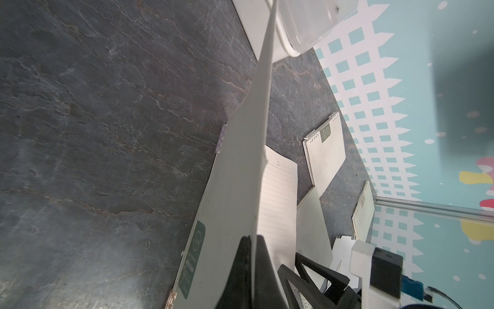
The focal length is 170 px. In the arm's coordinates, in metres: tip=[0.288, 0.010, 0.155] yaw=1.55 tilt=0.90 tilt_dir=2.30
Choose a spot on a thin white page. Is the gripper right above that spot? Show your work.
Thin white page: at (276, 222)
Where the gripper would land: (165, 206)
Gap right in the image ≈ 0.199 m
Gap up in the image ≈ -0.056 m
Image right, in the arm's axes = (cos(yaw), sin(yaw)) = (cos(1.55), sin(1.55)) = (0.021, 1.000)
Image up, in the arm's axes = (-sin(yaw), cos(yaw)) = (-1.000, 0.021)
Move = gap right × image right + gap up × image up = 0.199 × (0.021, 1.000) + (-0.056) × (-1.000, 0.021) = (0.060, 0.198) m
New position = tip + move = (0.288, 0.010) + (0.060, 0.198) = (0.348, 0.208) m
Length of the move = √(0.060² + 0.198²) = 0.207 m
Lined up (within 0.02 m)? 0.207 ≥ 0.02, so no
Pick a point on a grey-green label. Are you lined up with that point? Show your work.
Grey-green label: at (184, 276)
Where the gripper would land: (165, 206)
Gap right in the image ≈ 0.024 m
Gap up in the image ≈ -0.081 m
Image right, in the arm's axes = (cos(yaw), sin(yaw)) = (cos(1.55), sin(1.55)) = (0.021, 1.000)
Image up, in the arm's axes = (-sin(yaw), cos(yaw)) = (-1.000, 0.021)
Move = gap right × image right + gap up × image up = 0.024 × (0.021, 1.000) + (-0.081) × (-1.000, 0.021) = (0.082, 0.022) m
New position = tip + move = (0.288, 0.010) + (0.082, 0.022) = (0.370, 0.032) m
Length of the move = √(0.082² + 0.022²) = 0.085 m
Lined up (within 0.02 m)? 0.085 ≥ 0.02, so no
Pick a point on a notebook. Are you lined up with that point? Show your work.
Notebook: at (323, 143)
Where the gripper would land: (165, 206)
Gap right in the image ≈ 0.373 m
Gap up in the image ≈ 0.099 m
Image right, in the arm's axes = (cos(yaw), sin(yaw)) = (cos(1.55), sin(1.55)) = (0.021, 1.000)
Image up, in the arm's axes = (-sin(yaw), cos(yaw)) = (-1.000, 0.021)
Move = gap right × image right + gap up × image up = 0.373 × (0.021, 1.000) + 0.099 × (-1.000, 0.021) = (-0.091, 0.375) m
New position = tip + move = (0.288, 0.010) + (-0.091, 0.375) = (0.197, 0.385) m
Length of the move = √((-0.091)² + 0.375²) = 0.386 m
Lined up (within 0.02 m)? 0.386 ≥ 0.02, so no
